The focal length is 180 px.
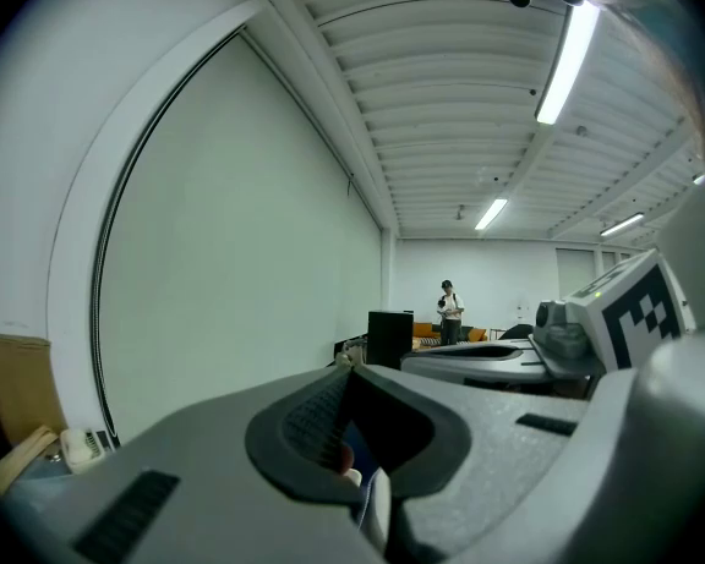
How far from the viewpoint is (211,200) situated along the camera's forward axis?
2.017ft

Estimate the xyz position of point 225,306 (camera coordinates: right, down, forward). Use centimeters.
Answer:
(-55.8, 11.2, 71.9)

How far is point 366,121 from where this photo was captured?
1.580 m

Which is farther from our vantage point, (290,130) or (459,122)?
(459,122)

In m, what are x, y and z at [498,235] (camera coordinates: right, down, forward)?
(3.636, -1.131, 3.800)

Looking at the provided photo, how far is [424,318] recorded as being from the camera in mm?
4087

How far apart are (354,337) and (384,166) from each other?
93.06 inches

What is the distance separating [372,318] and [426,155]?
212.6 centimetres

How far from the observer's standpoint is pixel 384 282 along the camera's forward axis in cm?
359.1

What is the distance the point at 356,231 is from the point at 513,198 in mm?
2843

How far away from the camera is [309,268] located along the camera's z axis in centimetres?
134.4

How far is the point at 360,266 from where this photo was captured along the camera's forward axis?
2480mm

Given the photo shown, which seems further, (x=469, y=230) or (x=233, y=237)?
(x=469, y=230)

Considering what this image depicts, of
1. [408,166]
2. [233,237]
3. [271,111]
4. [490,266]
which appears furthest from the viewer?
[490,266]

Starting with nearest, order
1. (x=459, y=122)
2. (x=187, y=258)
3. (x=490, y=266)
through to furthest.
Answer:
(x=187, y=258) < (x=459, y=122) < (x=490, y=266)

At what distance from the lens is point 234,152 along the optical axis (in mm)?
673

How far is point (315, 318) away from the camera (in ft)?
4.726

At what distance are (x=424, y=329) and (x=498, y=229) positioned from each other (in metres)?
3.124

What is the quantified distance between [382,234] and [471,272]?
241.4 cm

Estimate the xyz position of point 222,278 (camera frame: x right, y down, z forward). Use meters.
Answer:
(-0.562, -0.012, 0.698)

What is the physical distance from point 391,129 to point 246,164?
5.623 ft

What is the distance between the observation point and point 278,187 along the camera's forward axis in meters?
0.993

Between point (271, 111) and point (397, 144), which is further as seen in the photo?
point (397, 144)
